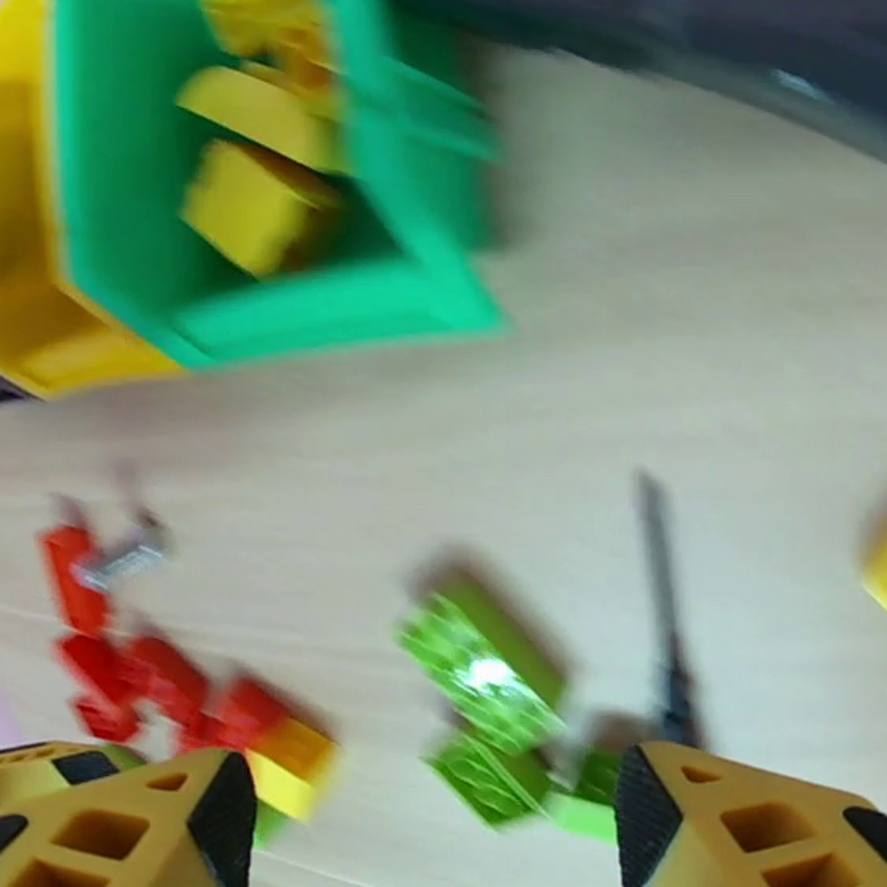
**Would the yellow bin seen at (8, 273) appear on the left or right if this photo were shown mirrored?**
right

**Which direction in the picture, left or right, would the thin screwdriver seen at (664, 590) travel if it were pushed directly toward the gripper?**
left

